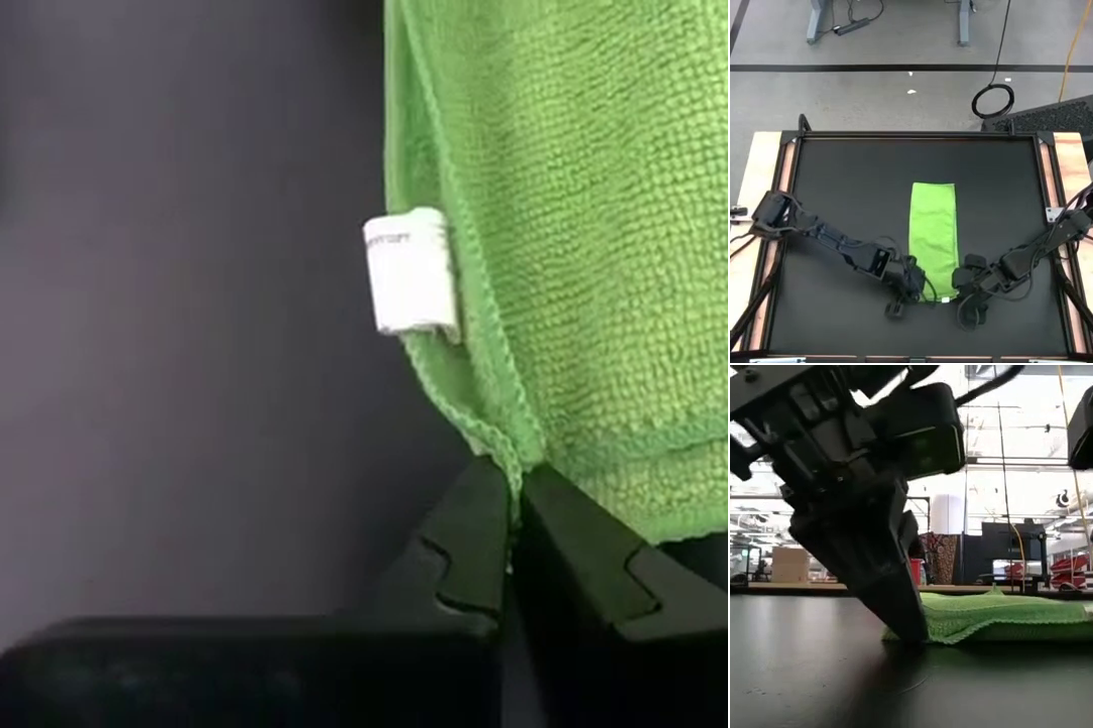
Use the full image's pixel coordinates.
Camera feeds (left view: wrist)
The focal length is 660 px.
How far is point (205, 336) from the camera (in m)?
0.144
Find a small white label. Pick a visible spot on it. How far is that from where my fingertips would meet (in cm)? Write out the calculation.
Where the fingertips would meet: pixel (512, 479), depth ~ 10.9 cm
Small white label: pixel (411, 270), depth ~ 12.0 cm
Ahead = object depth - fingertip depth = 12.0 - 10.9 = 1.1 cm
Right of the fingertips ~ -1.7 cm
Down from the fingertips ~ -3.6 cm
Distance = sqrt(ahead**2 + right**2 + down**2) = sqrt(1.1**2 + (-1.7)**2 + (-3.6)**2) = 4.1 cm
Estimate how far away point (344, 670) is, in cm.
3.6
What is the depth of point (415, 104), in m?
0.133
